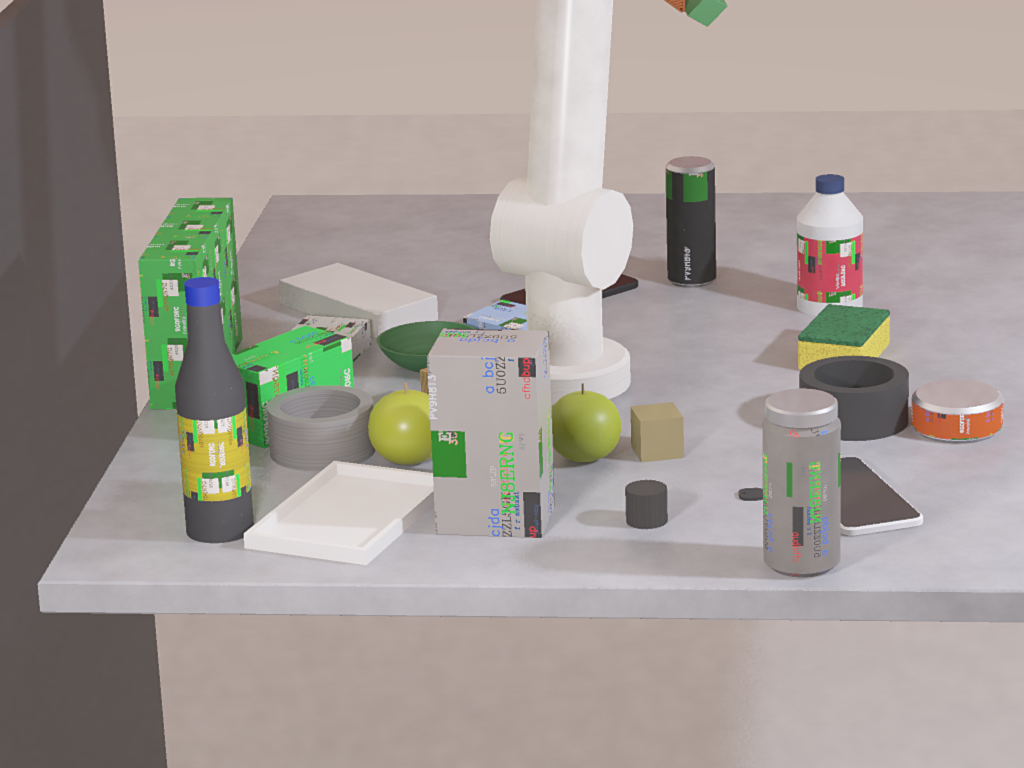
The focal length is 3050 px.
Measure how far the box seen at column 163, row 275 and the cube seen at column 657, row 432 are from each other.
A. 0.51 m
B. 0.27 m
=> A. 0.51 m
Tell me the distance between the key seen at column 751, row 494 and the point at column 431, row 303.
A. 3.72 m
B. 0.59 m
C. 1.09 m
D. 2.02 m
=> B. 0.59 m
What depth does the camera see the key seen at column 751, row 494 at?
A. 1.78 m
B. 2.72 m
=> B. 2.72 m
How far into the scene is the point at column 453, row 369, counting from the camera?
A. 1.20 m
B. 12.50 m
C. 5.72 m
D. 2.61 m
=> D. 2.61 m
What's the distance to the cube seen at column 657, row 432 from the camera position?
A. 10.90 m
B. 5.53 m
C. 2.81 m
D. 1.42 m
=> C. 2.81 m
